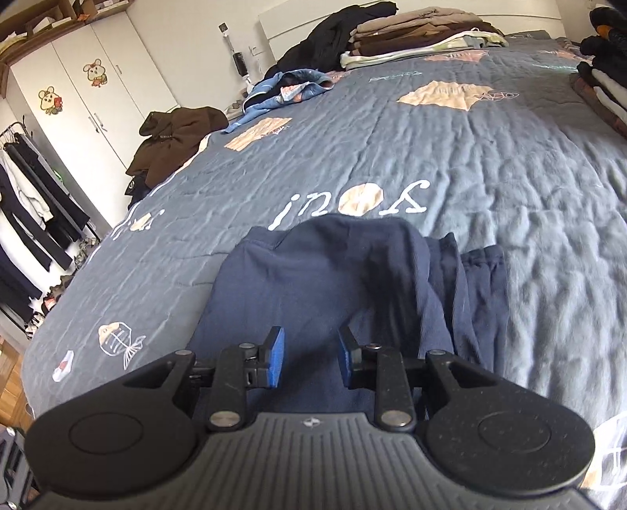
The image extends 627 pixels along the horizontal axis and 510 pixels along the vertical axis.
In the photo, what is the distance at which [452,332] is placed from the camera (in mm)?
162

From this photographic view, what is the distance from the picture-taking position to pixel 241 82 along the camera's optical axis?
183.1 cm

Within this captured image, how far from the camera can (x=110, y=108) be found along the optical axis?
160.6cm

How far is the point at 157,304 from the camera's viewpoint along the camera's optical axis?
1.202 ft

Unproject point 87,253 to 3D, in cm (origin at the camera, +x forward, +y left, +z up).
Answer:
(177.4, 172.1, 8.5)

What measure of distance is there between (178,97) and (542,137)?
2.71 meters

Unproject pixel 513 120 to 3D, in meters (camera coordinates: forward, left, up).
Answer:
(0.348, -0.331, 0.235)

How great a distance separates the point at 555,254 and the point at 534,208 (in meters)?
0.07

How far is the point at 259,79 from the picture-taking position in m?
1.73

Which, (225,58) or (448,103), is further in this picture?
(225,58)

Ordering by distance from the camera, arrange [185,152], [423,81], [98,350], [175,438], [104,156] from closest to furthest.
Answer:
1. [175,438]
2. [98,350]
3. [423,81]
4. [185,152]
5. [104,156]

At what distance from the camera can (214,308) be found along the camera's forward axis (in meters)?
0.21

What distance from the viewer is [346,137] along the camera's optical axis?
0.51m

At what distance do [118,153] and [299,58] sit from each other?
1.54 meters

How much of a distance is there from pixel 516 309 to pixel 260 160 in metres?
0.53

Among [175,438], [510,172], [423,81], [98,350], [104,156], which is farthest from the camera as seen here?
[104,156]

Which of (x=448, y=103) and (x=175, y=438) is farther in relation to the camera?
(x=448, y=103)

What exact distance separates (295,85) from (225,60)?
49.12 inches

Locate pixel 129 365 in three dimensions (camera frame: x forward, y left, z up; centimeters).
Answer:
(30.0, 22.7, -12.7)

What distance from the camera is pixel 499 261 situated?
20.6 centimetres

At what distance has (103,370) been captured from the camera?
312 mm

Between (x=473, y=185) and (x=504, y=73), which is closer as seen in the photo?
(x=473, y=185)

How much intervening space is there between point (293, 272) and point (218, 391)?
0.14 metres
